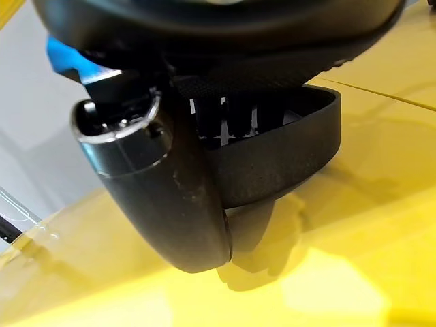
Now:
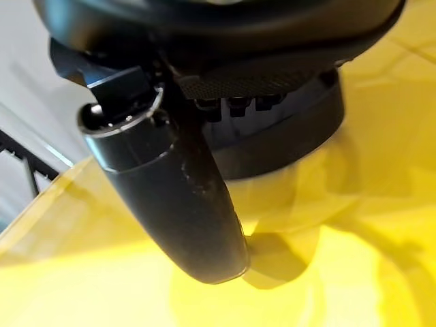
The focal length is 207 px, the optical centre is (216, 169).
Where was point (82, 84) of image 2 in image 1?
on the gripper
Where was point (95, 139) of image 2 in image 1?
on the gripper
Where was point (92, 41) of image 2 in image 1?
on the gripper
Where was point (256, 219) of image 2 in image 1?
hidden
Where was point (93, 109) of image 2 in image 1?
on the gripper
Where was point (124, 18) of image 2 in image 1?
on the gripper
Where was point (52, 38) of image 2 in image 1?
on the gripper
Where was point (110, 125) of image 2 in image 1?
on the gripper
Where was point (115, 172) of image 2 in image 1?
on the gripper
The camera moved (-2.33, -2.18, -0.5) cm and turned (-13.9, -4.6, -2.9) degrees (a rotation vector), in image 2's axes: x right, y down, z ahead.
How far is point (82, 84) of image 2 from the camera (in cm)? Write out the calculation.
In image 1: it moves with the camera, so can't triangulate
Estimated depth ≈ 5.7 cm
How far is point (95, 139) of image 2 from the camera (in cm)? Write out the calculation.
In image 1: it moves with the camera, so can't triangulate
Estimated depth ≈ 5.6 cm
